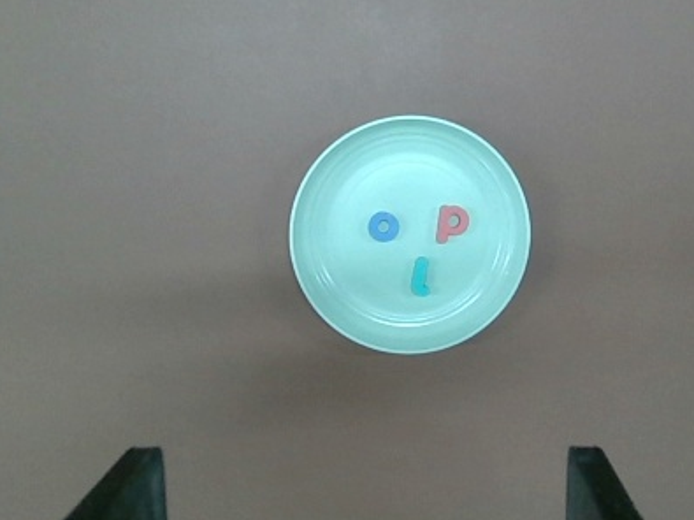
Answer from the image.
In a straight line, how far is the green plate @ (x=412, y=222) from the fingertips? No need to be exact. approximately 0.42 metres
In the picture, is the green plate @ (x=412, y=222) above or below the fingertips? above
